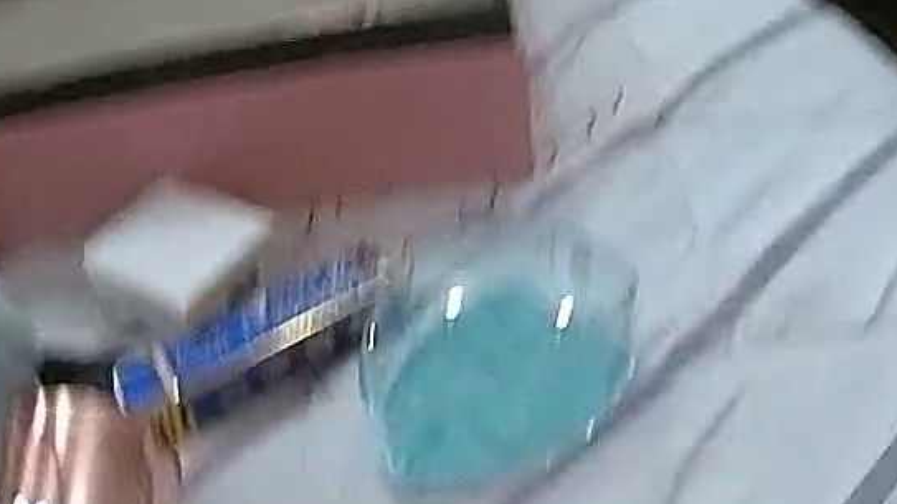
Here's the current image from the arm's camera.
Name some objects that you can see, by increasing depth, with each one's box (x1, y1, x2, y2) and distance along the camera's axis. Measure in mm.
clear teal plastic bowl: [360, 228, 638, 494]; 254 mm
white box: [83, 180, 276, 330]; 264 mm

